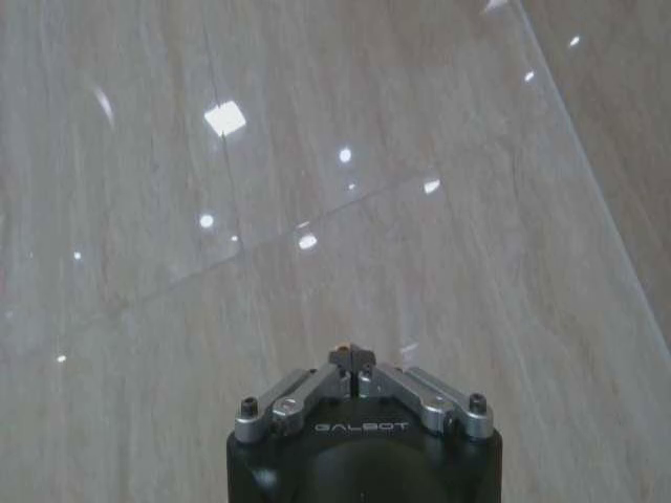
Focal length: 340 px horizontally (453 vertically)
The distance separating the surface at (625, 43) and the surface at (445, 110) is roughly 0.202 meters.
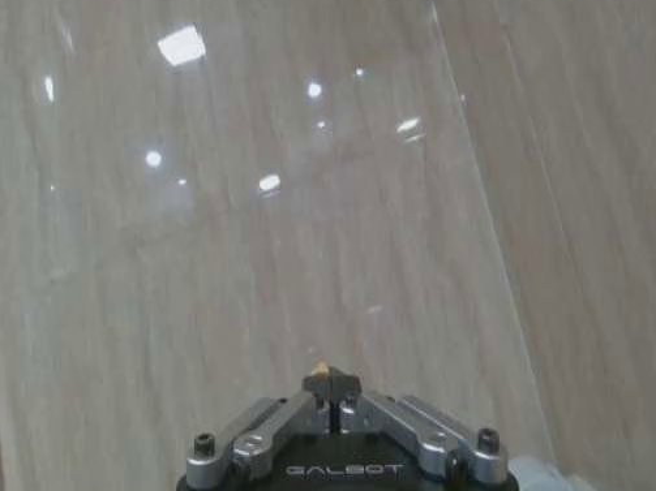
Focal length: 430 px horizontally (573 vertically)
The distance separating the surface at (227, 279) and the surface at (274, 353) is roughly 0.147 meters.
